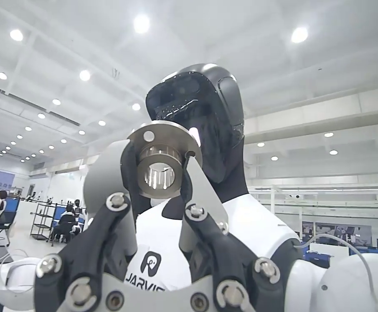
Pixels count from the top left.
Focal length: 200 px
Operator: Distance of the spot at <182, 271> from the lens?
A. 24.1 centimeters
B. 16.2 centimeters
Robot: A
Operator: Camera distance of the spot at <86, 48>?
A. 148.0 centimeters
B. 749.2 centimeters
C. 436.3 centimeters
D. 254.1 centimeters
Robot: C
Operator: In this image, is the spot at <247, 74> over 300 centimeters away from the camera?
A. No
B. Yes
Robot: B
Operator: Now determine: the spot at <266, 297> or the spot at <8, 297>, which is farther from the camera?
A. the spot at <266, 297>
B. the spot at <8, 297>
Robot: B
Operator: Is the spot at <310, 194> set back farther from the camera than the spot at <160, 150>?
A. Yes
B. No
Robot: A
